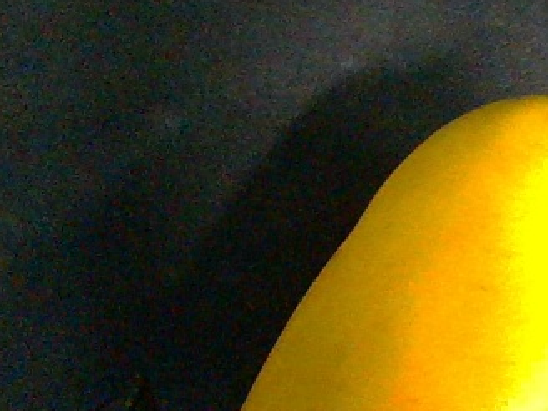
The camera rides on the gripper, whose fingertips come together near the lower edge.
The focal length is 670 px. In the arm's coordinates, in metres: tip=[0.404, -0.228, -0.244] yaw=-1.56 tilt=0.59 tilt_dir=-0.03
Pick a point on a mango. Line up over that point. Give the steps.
Mango: at (495, 403)
Going straight down, the gripper lands at: (413, 392)
Error right in the picture ≈ 0.005 m
Error up in the picture ≈ 0.004 m
Picture right, in the arm's axes = (cos(yaw), sin(yaw)) = (cos(-1.56), sin(-1.56)) = (0.011, -1.000)
Picture up, in the arm's axes = (-sin(yaw), cos(yaw)) = (1.000, 0.011)
Move = error right · picture right + error up · picture up = 0.005 · (0.011, -1.000) + 0.004 · (1.000, 0.011) = (0.004, -0.005) m
Target = tip + move = (0.404, -0.228) + (0.004, -0.005) = (0.408, -0.233) m
Length of the move = √(0.004² + (-0.005)²) = 0.006 m
Lined up before the move (within 0.02 m)? 0.006 < 0.02, so yes
